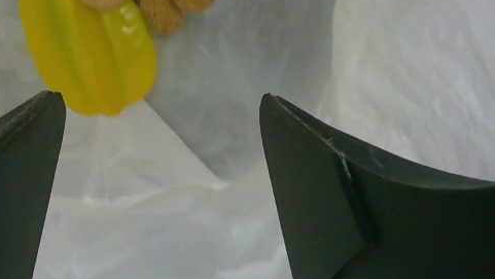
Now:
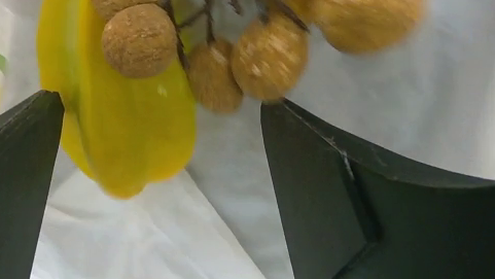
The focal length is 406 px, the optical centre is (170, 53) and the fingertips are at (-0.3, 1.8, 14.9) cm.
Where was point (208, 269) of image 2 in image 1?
[165, 171]
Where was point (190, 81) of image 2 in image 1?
[143, 13]
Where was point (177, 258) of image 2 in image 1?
[140, 167]
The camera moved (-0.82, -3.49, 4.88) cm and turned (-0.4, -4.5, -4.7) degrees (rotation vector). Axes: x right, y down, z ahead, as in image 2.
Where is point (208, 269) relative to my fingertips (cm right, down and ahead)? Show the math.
Same point in image 1: (165, 171)
Lens distortion: small
With the camera's turn undone = (165, 171) rotated by (0.4, 4.5, 4.7) degrees = (187, 169)
Shift in y = 169 - 269 = -100 px
Pixels from centre = 169 - 53 = 116 px
Depth = (focal length × move down - pixels from centre × move ahead) / shift = (406 × (-3.49) - 116 × 4.88) / (-100) = (-1416.94 - 566.08) / (-100) = -1983.02 / (-100) = 19.8 cm
Right of the camera = (x - centre x) × depth / focal length = (208 - 170) × 19.8 / 406 = 1.9 cm
Down from the camera = (y - centre y) × depth / focal length = (269 - 53) × 19.8 / 406 = 10.5 cm
Offset = (right, down, depth) - fingertips = (1.9, 10.5, 19.8) - (-0.3, 1.8, 14.9) = (2.2, 8.7, 4.9) cm
Between the fingers? no
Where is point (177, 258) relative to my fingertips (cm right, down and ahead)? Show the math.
Same point in image 1: (140, 167)
Lens distortion: small
With the camera's turn undone = (140, 167) rotated by (0.4, 4.5, 4.7) degrees = (163, 162)
Shift in y = 162 - 258 = -96 px
Pixels from centre = 162 - 53 = 109 px
Depth = (focal length × move down - pixels from centre × move ahead) / shift = (406 × (-3.49) - 109 × 4.88) / (-96) = (-1416.94 - 531.92) / (-96) = -1948.86 / (-96) = 20.3 cm
Right of the camera ≈ 0.3 cm
Down from the camera ≈ 10.4 cm
Offset = (right, down, depth) - fingertips = (0.3, 10.4, 20.3) - (-0.3, 1.8, 14.9) = (0.6, 8.6, 5.4) cm
Between the fingers? no
